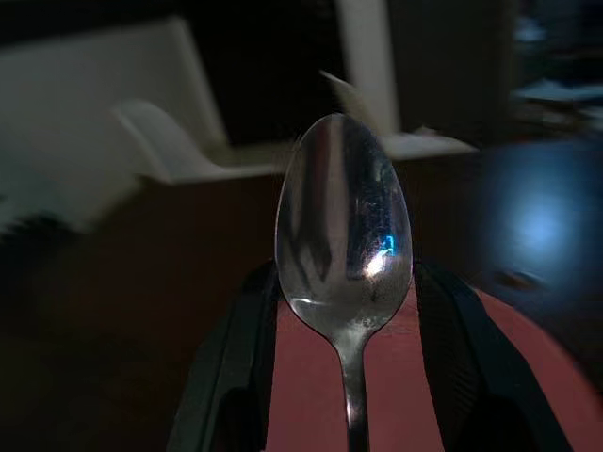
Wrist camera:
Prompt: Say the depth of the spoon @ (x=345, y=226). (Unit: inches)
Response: 4.4 in.

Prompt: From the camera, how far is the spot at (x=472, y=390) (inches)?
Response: 2.7 in.

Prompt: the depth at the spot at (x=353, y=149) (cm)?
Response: 11.9 cm.

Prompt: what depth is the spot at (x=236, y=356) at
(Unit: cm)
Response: 7.0 cm.

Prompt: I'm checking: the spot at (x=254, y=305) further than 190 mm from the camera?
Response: No.

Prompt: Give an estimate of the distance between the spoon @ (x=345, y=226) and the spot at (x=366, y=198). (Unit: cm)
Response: 1.1 cm.

